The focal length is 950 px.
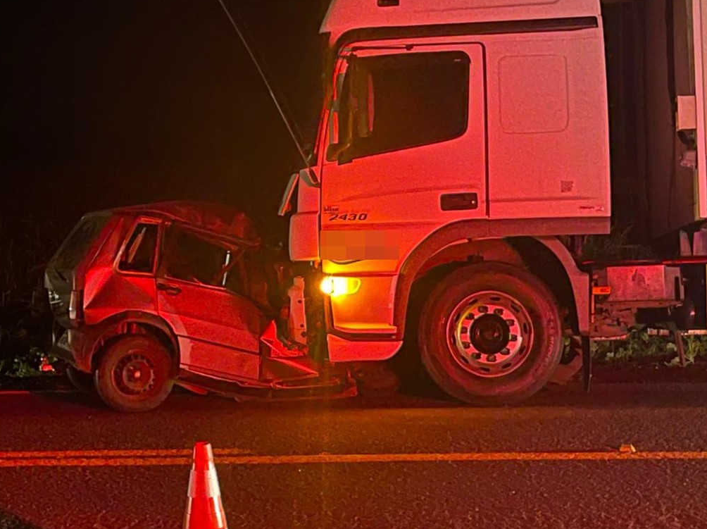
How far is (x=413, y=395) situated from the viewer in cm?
770

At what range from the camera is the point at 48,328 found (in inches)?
308

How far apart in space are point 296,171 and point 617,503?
11.6 ft

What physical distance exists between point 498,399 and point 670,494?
2339mm

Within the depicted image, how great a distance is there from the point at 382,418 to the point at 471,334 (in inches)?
38.6

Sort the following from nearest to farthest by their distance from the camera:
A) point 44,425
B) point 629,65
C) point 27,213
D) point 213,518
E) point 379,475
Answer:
point 213,518, point 379,475, point 44,425, point 629,65, point 27,213

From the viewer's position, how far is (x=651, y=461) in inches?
213

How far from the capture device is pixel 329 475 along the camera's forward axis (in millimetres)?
5274

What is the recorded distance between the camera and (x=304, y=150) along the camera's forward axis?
23.2 ft

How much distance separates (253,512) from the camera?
4.70 m

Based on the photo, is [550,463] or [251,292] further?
[251,292]

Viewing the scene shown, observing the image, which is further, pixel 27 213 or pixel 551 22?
pixel 27 213

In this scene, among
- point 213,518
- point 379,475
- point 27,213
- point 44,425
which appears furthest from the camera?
point 27,213

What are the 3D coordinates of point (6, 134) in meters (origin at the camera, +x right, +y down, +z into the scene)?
(-7.34, -2.76, 19.88)

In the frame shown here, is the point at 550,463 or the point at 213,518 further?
the point at 550,463

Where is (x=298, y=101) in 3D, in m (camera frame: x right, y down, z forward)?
(-0.43, -1.28, 7.43)

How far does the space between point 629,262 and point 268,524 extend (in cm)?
395

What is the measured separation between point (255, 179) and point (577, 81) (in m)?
9.61

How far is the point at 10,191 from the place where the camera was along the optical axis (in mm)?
15934

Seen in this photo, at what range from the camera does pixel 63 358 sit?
7355 mm

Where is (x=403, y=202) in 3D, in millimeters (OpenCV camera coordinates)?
(365, -450, 6907)

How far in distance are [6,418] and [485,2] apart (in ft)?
15.2

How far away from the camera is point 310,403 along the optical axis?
24.7ft
